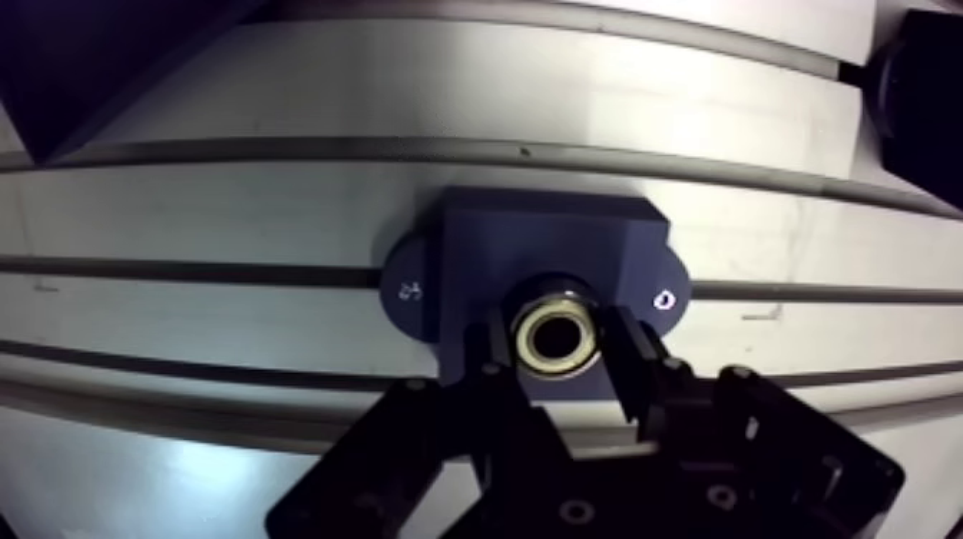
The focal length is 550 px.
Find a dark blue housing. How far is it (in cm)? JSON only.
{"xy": [539, 255], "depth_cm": 17.8}
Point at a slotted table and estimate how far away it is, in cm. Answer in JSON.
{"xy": [214, 201], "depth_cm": 19.2}
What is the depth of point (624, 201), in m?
0.187
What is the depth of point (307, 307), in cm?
21.2
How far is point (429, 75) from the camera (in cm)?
17.5
